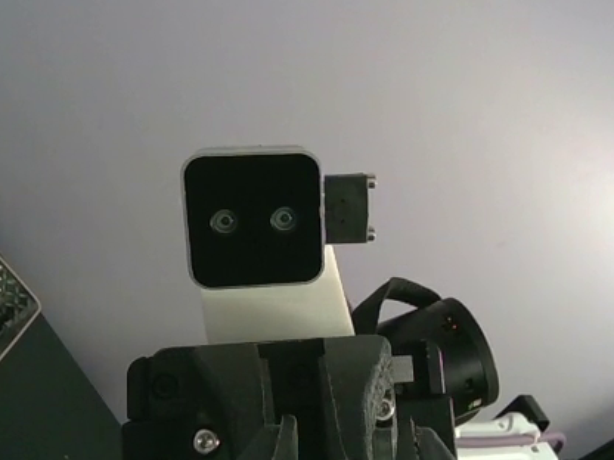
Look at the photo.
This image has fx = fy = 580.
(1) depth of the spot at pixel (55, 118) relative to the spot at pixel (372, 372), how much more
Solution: 57.7 cm
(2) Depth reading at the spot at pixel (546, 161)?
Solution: 70.0 cm
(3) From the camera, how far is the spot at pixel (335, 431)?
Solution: 11.6 cm
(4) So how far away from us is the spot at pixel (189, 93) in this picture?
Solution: 71.2 cm
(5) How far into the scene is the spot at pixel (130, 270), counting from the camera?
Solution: 72.7 cm
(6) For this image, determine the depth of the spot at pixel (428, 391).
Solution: 18.4 cm
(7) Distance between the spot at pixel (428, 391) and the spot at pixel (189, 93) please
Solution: 59.7 cm
